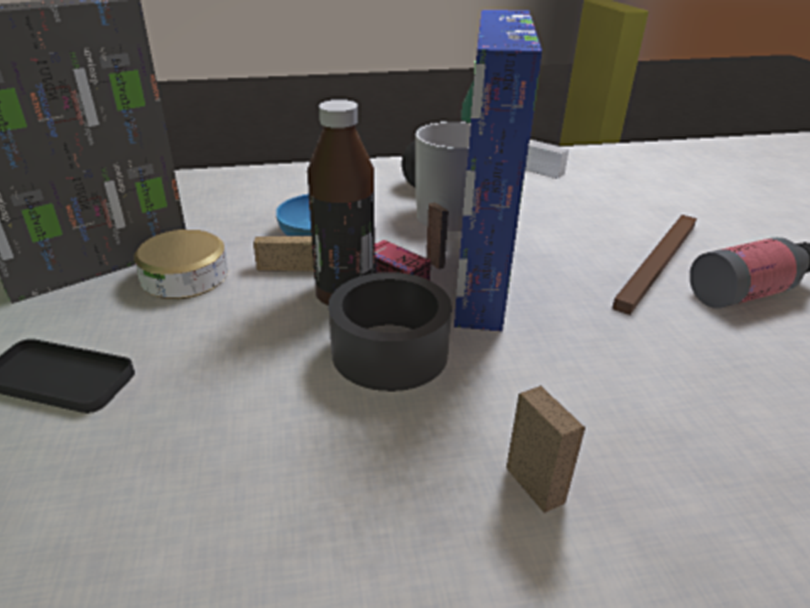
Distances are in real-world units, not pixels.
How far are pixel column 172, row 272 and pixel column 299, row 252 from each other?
122 mm.
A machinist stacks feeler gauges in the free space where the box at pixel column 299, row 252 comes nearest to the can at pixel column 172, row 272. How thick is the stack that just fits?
27 mm.
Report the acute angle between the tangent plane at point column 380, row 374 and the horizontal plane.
90°.
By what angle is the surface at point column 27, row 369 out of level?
0°.
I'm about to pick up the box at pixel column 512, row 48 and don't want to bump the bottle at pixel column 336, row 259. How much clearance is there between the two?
77 mm.
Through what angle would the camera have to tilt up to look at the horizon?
34°.
